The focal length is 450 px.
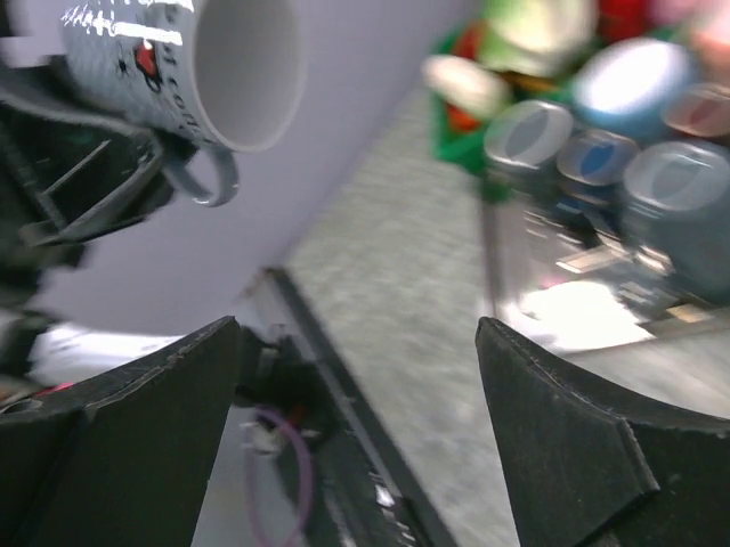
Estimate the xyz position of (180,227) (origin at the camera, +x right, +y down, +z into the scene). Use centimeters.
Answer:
(-32.0, -7.3, 74.2)

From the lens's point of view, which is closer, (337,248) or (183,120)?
(183,120)

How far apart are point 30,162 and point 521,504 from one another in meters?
0.27

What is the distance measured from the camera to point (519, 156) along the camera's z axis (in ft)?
1.39

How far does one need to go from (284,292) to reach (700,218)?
0.62 m

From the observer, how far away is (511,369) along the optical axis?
0.11 meters

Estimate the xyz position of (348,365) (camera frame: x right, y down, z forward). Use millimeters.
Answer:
(-33, 124, 591)

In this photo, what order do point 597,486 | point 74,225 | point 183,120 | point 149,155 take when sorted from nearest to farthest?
point 597,486
point 183,120
point 149,155
point 74,225

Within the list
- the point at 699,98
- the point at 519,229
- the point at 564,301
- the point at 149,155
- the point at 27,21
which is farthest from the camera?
the point at 27,21

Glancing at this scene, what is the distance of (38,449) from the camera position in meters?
0.06

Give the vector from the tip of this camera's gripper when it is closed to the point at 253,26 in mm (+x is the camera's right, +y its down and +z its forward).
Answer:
(-46, -123, 41)

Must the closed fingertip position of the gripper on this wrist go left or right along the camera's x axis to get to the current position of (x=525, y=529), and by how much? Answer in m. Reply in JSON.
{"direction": "right", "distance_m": 0.039}

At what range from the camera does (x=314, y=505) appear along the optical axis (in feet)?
1.70

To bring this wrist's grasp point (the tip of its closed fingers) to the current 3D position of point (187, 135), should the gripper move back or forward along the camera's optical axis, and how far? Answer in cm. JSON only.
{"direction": "forward", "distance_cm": 3.1}

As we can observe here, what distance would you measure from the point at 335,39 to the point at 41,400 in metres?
0.74

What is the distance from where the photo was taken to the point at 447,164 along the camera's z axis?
63.2cm

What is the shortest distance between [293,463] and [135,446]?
0.54 meters

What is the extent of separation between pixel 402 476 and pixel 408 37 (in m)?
0.68

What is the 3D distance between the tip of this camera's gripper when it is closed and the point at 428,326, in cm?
38.7

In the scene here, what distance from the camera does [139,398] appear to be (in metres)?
0.09

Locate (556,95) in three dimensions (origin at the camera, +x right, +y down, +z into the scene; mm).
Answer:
(191, -184, 466)

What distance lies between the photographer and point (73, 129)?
0.737 feet

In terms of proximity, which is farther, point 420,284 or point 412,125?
point 412,125

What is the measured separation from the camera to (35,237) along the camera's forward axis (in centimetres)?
23.3

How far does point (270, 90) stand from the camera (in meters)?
0.20
